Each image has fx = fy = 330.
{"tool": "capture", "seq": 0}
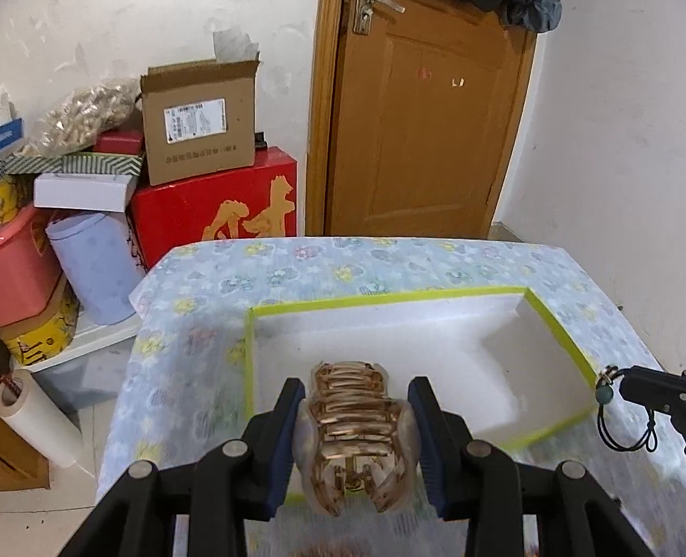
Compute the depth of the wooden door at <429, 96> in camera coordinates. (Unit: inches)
35.8

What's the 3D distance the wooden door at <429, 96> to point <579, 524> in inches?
43.4

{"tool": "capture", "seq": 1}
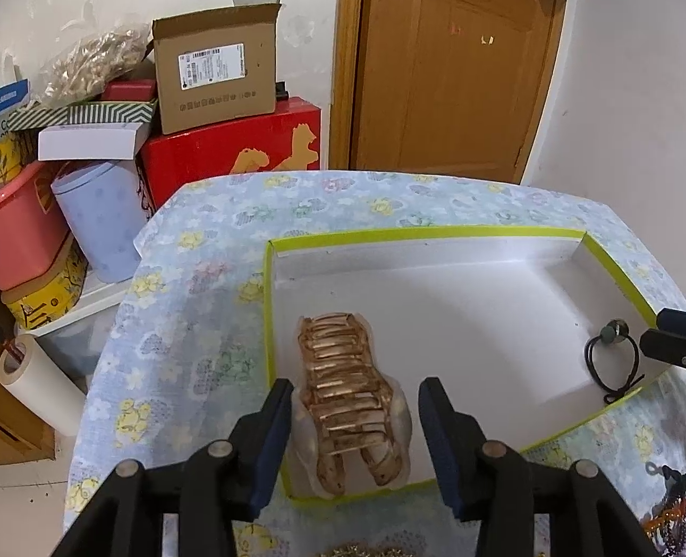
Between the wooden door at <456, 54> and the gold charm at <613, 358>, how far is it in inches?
38.1

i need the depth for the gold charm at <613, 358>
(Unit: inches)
6.9

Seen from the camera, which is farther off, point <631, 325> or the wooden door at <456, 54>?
wooden door at <456, 54>

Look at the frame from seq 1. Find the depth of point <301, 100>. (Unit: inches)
28.4

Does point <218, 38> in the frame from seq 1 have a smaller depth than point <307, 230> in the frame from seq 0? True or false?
True

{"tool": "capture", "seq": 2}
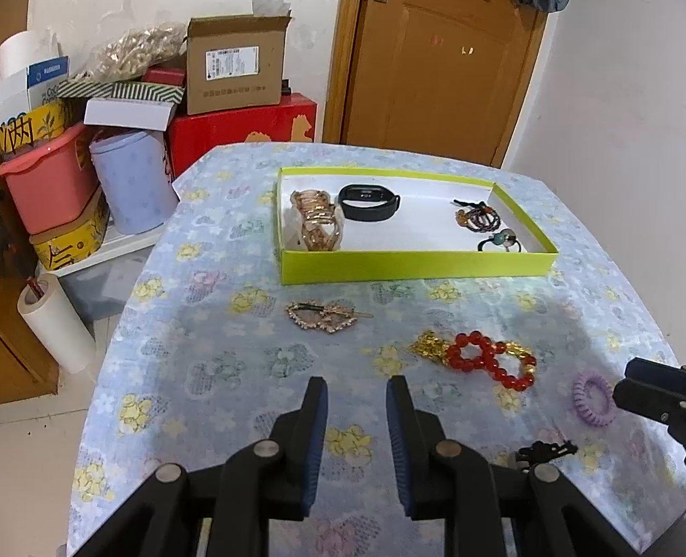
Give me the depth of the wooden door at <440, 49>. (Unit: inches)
35.2

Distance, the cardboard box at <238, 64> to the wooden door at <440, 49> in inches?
27.3

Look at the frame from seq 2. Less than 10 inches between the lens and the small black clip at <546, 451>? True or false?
True

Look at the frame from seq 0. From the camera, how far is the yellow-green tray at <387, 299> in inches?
10.9

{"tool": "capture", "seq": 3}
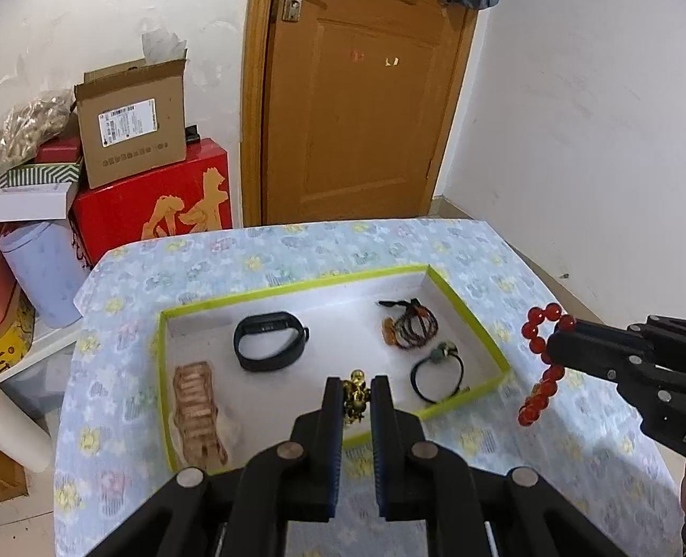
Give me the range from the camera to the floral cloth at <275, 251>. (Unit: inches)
15.4

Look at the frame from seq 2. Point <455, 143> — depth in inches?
48.2

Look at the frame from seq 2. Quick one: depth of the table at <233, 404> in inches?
7.0

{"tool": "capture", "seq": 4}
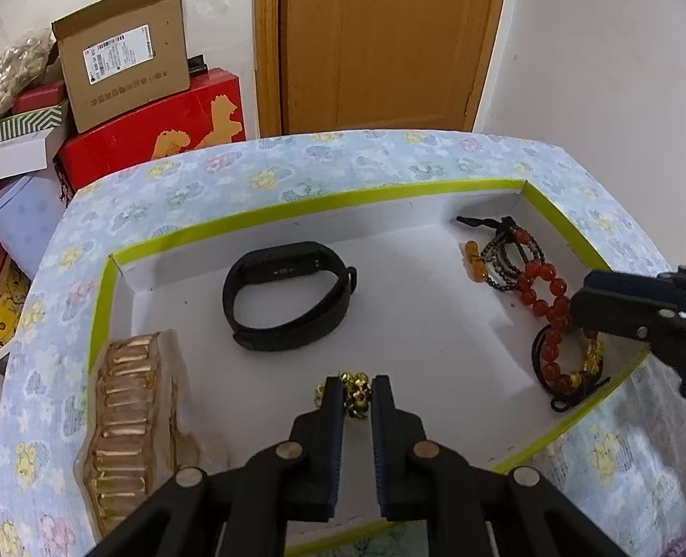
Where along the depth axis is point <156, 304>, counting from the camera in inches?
6.4

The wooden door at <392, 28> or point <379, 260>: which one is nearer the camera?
point <379, 260>

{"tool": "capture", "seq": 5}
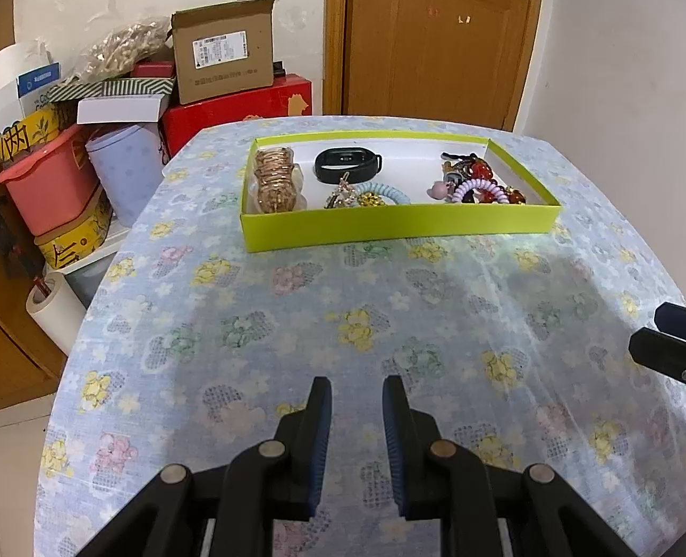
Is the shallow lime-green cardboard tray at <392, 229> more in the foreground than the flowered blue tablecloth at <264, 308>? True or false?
False

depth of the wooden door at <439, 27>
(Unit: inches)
32.9

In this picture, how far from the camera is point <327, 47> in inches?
32.1

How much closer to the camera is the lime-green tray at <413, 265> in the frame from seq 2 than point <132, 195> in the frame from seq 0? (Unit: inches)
12.2

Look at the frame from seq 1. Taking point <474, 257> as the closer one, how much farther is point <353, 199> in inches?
2.7

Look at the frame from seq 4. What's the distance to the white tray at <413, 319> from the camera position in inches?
6.4

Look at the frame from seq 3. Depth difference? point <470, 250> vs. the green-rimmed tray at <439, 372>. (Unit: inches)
6.6

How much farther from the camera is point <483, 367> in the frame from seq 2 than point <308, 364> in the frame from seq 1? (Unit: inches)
3.6

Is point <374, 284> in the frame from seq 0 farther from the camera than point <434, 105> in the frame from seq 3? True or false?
False

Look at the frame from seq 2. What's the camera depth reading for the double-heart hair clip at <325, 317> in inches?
9.2

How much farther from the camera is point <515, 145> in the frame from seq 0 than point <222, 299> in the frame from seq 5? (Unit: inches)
39.9

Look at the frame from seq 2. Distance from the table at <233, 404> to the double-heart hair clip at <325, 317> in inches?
3.6

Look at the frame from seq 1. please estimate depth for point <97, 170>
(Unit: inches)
17.1

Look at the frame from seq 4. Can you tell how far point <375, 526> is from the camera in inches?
3.1

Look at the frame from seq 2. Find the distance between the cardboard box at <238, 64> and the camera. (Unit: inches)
25.2

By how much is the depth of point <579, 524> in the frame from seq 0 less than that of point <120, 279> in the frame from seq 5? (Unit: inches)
7.0

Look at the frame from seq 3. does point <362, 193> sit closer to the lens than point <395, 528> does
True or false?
False

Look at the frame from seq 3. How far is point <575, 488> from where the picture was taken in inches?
7.4

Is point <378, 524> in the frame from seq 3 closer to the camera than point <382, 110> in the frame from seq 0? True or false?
True

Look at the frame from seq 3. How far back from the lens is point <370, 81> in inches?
36.9

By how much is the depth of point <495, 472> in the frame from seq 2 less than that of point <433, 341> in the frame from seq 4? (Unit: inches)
3.5

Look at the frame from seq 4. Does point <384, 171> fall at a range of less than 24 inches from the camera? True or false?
True

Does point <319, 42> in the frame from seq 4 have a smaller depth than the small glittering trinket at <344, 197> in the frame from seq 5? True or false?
False

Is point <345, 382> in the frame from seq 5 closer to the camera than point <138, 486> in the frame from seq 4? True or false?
False

